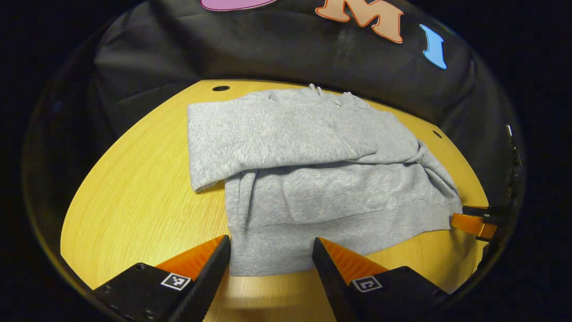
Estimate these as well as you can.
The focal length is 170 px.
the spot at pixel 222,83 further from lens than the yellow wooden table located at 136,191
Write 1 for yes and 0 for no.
1
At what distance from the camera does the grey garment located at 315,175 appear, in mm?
196 mm
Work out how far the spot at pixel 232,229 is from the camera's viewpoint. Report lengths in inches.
5.3 in
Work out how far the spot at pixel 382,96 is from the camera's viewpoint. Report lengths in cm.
51.3 cm
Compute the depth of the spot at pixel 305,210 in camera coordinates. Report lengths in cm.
16.5 cm
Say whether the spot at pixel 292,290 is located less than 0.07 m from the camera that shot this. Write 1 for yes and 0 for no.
0
